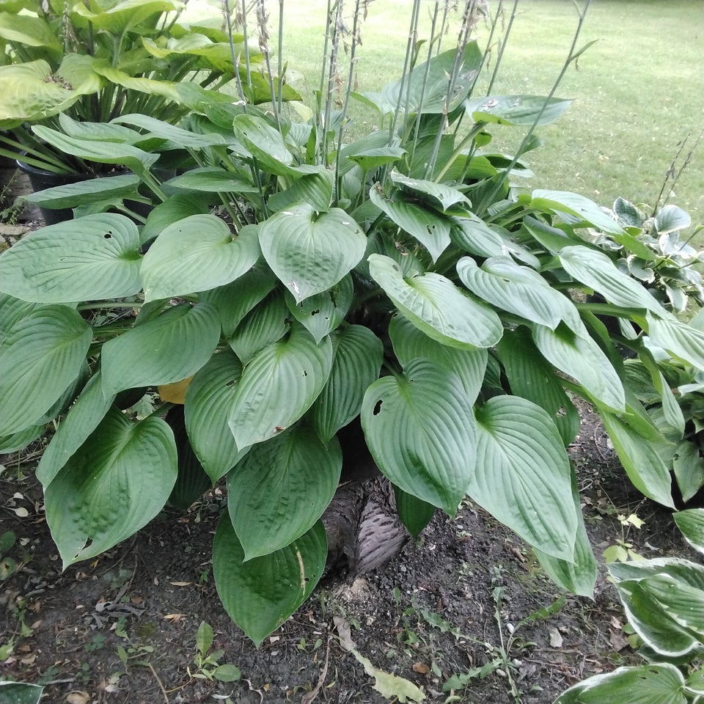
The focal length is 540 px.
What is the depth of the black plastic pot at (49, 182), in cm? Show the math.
Opposite edges: (28, 177), (94, 177)
True size ~ 25.0 cm
Size in the image = 94 - 28 = 66 px
Depth = focal length * true size / size in the image = 540 * 25.0 / 66 = 204.5 cm
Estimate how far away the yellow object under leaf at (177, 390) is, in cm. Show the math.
Opposite edges: (157, 388), (192, 378)
True size ~ 7.6 cm
Size in the image = sqrt((192 - 157)**2 + (388 - 378)**2) = 36 px
Depth = focal length * true size / size in the image = 540 * 7.6 / 36 = 114.0 cm
